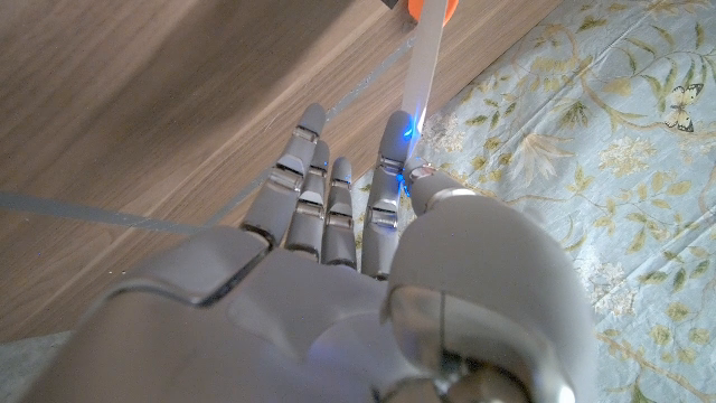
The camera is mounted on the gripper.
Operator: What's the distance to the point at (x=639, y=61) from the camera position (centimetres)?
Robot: ~48.7 cm
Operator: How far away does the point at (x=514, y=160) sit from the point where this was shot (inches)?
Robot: ~21.4 in
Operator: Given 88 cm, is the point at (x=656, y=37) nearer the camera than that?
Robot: yes
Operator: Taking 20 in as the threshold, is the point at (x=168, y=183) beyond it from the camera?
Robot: no
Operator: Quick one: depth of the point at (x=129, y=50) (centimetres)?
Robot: ~18.6 cm
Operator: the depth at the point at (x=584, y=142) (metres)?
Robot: ~0.497 m
